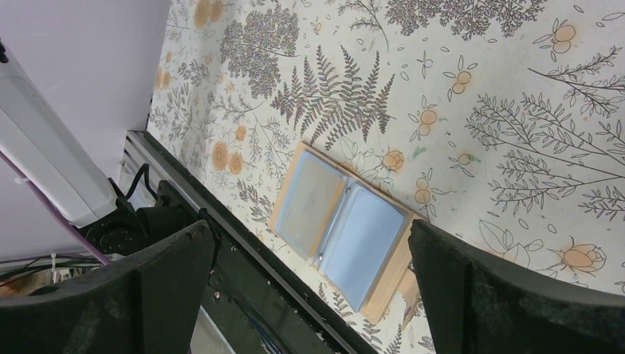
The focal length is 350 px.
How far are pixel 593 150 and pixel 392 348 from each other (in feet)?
0.669

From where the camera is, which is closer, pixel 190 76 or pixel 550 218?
pixel 550 218

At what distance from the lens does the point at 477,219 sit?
239 millimetres

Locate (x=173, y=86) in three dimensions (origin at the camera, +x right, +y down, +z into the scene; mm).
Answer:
(-230, -149, 570)

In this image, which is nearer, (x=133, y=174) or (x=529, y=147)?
(x=529, y=147)

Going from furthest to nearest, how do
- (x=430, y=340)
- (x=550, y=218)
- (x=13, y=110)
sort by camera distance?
(x=13, y=110) > (x=430, y=340) > (x=550, y=218)

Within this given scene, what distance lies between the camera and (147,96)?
0.693 meters

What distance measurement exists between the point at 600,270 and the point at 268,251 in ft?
0.977

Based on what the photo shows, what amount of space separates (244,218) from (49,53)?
0.468 m

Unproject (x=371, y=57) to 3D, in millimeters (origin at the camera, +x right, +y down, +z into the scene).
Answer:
(52, -104, 302)

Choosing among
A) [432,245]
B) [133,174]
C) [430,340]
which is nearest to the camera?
[432,245]

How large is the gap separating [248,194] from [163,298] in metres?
0.327

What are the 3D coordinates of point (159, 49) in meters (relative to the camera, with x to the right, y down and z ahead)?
(-0.282, -0.234, 0.636)

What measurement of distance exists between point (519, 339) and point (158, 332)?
0.298 feet

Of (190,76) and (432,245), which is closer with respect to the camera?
(432,245)

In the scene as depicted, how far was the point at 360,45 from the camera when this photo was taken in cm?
31.1

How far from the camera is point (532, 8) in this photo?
219 millimetres

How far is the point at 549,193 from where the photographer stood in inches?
8.28

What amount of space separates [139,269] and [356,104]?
25.6 centimetres

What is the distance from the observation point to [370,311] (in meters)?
0.290

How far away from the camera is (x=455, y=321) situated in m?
0.100

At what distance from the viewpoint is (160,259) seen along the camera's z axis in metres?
0.099

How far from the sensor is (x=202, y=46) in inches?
19.97
